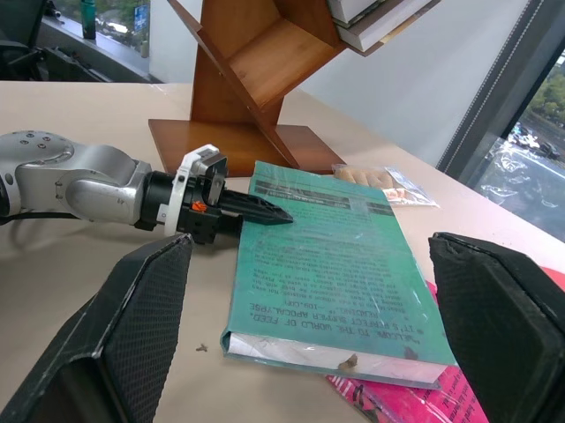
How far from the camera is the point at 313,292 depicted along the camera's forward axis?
0.890 feet

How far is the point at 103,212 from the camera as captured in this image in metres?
0.27

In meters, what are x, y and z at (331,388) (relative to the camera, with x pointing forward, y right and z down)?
(0.248, 0.038, 0.128)

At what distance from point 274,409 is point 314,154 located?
1.315 feet

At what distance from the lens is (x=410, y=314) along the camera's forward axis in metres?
0.27

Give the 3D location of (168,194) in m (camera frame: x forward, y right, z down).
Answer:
(0.288, -0.091, -0.012)

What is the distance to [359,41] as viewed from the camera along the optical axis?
375mm

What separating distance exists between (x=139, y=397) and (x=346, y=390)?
208mm

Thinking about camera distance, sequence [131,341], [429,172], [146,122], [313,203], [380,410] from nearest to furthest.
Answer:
[131,341]
[380,410]
[313,203]
[146,122]
[429,172]

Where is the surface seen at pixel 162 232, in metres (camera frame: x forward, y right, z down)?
(0.339, -0.112, 0.022)

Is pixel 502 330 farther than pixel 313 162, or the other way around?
pixel 313 162

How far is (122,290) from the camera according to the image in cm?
6.7

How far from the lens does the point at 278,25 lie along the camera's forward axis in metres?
0.51

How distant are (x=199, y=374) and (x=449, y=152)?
27.87 inches

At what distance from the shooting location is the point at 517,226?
0.55m

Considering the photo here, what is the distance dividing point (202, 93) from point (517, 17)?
0.59 metres

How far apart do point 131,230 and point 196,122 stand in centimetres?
26.3

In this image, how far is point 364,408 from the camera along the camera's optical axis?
232 mm

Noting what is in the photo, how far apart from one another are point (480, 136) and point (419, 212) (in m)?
0.36

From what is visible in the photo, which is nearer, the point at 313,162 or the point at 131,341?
the point at 131,341

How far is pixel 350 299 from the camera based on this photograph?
0.27 meters

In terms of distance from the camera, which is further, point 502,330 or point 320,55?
point 320,55

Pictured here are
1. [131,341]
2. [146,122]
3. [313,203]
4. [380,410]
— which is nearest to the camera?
[131,341]
